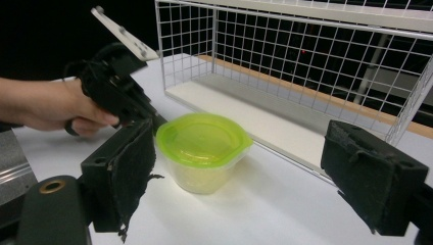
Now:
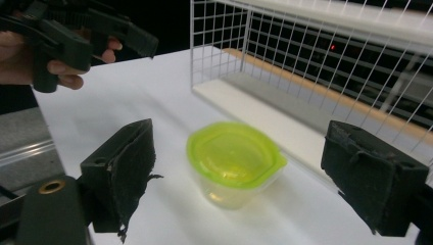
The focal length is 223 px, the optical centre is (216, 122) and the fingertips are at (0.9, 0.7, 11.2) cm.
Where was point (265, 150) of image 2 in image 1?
[232, 134]
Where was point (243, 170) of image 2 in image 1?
[212, 153]
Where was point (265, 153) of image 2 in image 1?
[232, 137]
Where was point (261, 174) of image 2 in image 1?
[228, 154]
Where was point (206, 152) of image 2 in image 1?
[177, 140]
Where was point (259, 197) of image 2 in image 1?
[232, 180]
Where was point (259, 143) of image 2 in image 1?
[227, 129]
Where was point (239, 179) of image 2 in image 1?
[208, 160]
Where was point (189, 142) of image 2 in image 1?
[160, 132]
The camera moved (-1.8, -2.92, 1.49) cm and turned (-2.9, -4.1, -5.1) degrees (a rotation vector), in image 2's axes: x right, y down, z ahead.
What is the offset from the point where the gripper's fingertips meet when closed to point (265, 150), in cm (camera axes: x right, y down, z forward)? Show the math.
In image 1: (232, 134)
Lens distortion: small
Corrected for the turn = (232, 134) rotated by (2.9, 4.1, 5.1) degrees = (247, 125)
Shift in y = 125 − 150 = -25 px
Pixels from centre = 125 − 122 = 3 px
Depth = (focal length × move down − pixels from centre × move ahead) / shift = (223 × (-2.92) − 3 × 1.49) / (-25) = (-651.16 − 4.47) / (-25) = -655.63 / (-25) = 26.2 cm
Right of the camera = (x − centre x) × depth / focal length = (265 − 216) × 26.2 / 223 = 5.8 cm
Down from the camera = (y − centre y) × depth / focal length = (150 − 122) × 26.2 / 223 = 3.3 cm
Offset = (right, down, depth) − fingertips = (5.8, 3.3, 26.2) − (0.9, 0.7, 11.2) = (4.9, 2.6, 15.0) cm
Is that point where the fingertips would close? no
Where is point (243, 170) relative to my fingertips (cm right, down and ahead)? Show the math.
In image 1: (212, 153)
Lens distortion: small
Corrected for the turn = (212, 153) rotated by (2.9, 4.1, 5.1) degrees = (226, 142)
Shift in y = 142 − 170 = -28 px
Pixels from centre = 142 − 122 = 20 px
Depth = (focal length × move down − pixels from centre × move ahead) / shift = (223 × (-2.92) − 20 × 1.49) / (-28) = (-651.16 − 29.8) / (-28) = -680.96 / (-28) = 24.3 cm
Right of the camera = (x − centre x) × depth / focal length = (243 − 216) × 24.3 / 223 = 2.9 cm
Down from the camera = (y − centre y) × depth / focal length = (170 − 122) × 24.3 / 223 = 5.2 cm
Offset = (right, down, depth) − fingertips = (2.9, 5.2, 24.3) − (0.9, 0.7, 11.2) = (2.0, 4.5, 13.1) cm
Is that point where the fingertips would close? no
